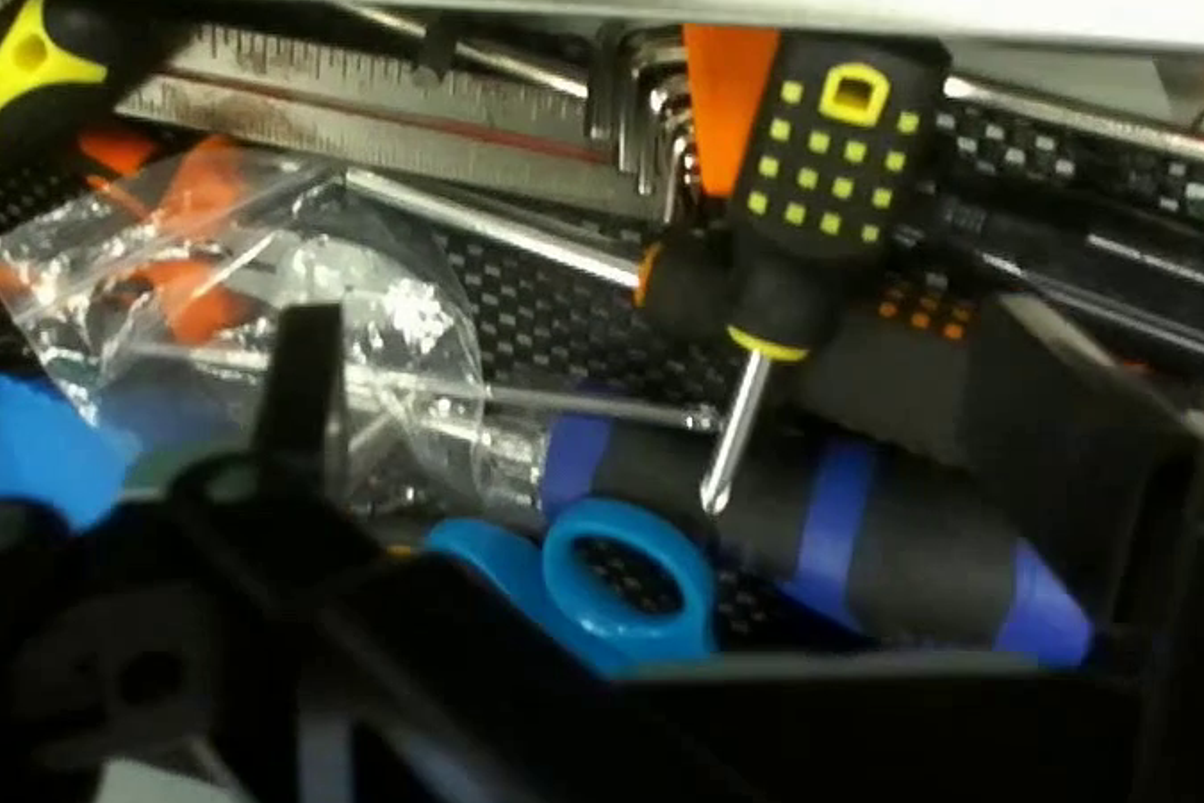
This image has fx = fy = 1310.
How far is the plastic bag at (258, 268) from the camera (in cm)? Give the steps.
Real span ≈ 6.9 cm
Endpoints: (216, 401), (294, 156)
Span in the image = √((294 − 216)² + (401 − 156)²) = 257 px
Depth = focal length × real span / span in the image = 1310 × 6.9 / 257 = 35.2 cm
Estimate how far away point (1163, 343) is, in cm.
27.4
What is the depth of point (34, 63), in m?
0.31
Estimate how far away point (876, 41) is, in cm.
26.3
